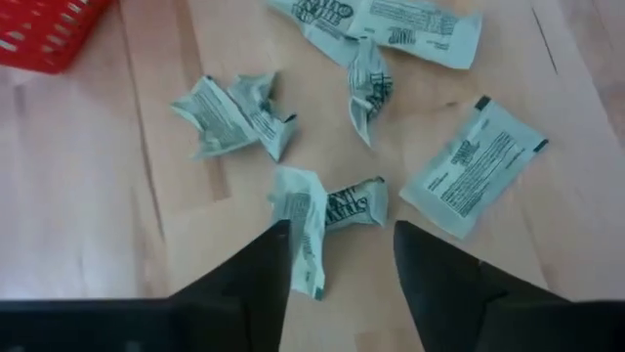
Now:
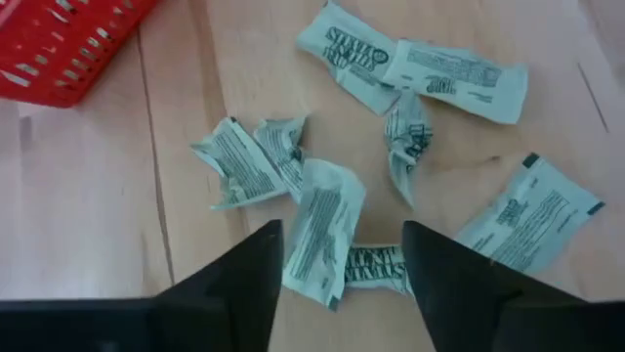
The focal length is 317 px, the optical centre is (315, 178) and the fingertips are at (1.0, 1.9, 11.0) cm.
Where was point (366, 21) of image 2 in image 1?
out of view
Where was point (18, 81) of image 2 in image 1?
[4, 46]
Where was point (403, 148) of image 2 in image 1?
[365, 96]
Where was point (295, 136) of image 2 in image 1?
[265, 89]
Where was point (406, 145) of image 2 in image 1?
[368, 93]
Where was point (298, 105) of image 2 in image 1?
[269, 60]
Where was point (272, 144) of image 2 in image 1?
[244, 97]
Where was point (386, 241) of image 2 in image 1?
[350, 182]
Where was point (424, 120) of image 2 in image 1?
[383, 69]
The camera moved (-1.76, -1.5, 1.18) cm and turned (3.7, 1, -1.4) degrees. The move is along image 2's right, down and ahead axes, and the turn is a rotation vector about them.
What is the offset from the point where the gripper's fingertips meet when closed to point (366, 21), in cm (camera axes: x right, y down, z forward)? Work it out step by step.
In image 1: out of view, so can't triangulate
Depth ≈ 16.1 cm
Right of the camera = (x - centre x) × depth / focal length = (366 - 315) × 16.1 / 317 = 2.6 cm
Down from the camera = (y - centre y) × depth / focal length = (21 - 178) × 16.1 / 317 = -8.0 cm
Offset = (right, down, depth) - fingertips = (2.6, -8.0, 16.1) - (1.0, 1.9, 11.0) = (1.6, -9.9, 5.1) cm
Is that point where the fingertips would close? no
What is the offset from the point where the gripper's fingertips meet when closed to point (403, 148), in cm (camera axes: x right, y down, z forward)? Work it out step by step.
In image 1: (365, 96)
Lens distortion: small
With the camera's turn undone = (365, 96) rotated by (-3.7, -1, 1.4) degrees = (360, 119)
Shift in x = 360 - 403 = -43 px
Pixels from centre = 360 - 315 = 45 px
Depth = (focal length × move right - pixels from centre × move ahead) / shift = (317 × (-1.76) - 45 × 1.18) / (-43) = (-557.92 - 53.1) / (-43) = -611.02 / (-43) = 14.2 cm
Right of the camera = (x - centre x) × depth / focal length = (403 - 315) × 14.2 / 317 = 3.9 cm
Down from the camera = (y - centre y) × depth / focal length = (148 - 178) × 14.2 / 317 = -1.3 cm
Offset = (right, down, depth) - fingertips = (3.9, -1.3, 14.2) - (1.0, 1.9, 11.0) = (2.9, -3.2, 3.2) cm
Is that point where the fingertips would close? no
